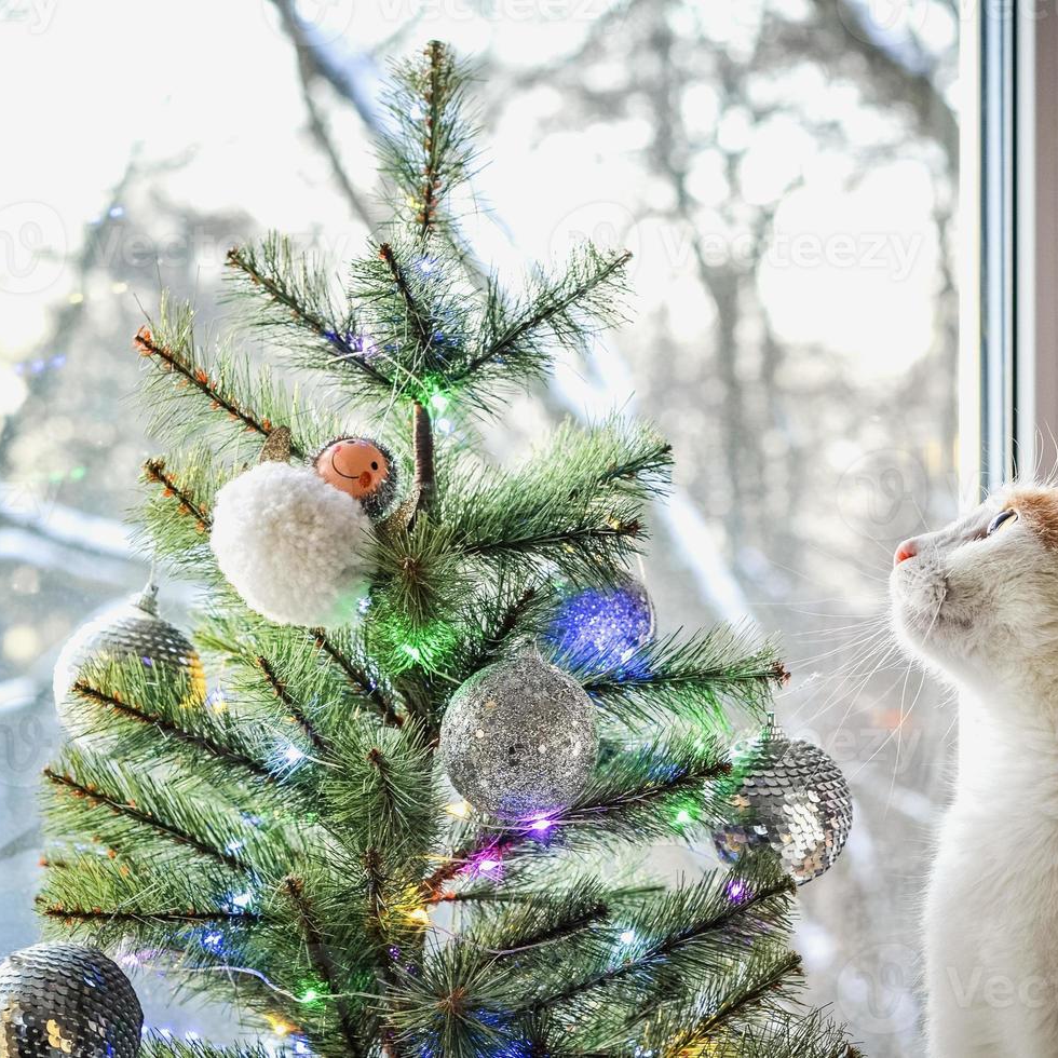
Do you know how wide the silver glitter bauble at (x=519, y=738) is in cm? 5.2 centimetres, roughly.
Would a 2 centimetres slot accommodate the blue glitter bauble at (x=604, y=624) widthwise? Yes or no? no
